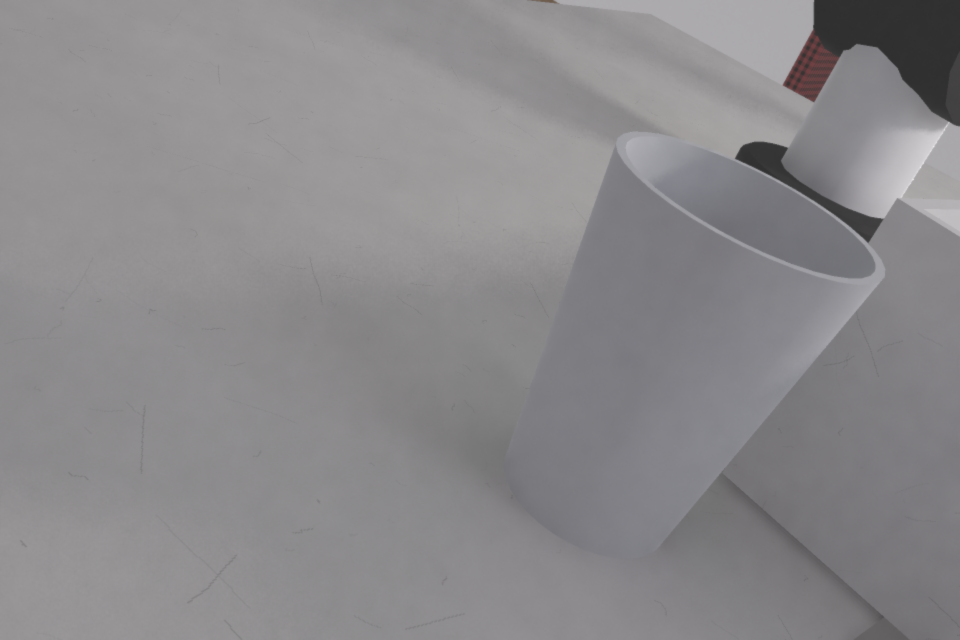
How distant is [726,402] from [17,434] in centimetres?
19.0

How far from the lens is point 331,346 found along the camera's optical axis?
0.368m

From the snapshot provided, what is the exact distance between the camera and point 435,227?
0.491 m

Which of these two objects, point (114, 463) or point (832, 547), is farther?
point (832, 547)

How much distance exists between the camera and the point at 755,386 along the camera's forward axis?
290 millimetres

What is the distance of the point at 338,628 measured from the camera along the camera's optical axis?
0.851 ft

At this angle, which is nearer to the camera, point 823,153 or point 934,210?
point 934,210

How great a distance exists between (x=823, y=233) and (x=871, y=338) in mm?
49

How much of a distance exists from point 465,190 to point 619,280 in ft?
0.882

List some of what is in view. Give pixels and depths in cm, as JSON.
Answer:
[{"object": "cup", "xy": [675, 339], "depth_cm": 28.2}]

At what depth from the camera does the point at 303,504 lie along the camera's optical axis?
0.961 feet

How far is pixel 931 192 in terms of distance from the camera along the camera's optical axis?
40.82 inches

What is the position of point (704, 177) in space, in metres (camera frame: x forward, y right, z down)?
(0.339, 0.072, -0.046)

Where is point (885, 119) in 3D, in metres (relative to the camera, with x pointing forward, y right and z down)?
(0.663, 0.256, -0.127)

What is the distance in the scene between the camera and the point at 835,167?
0.683 meters

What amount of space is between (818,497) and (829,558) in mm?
22

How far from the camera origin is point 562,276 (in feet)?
1.642
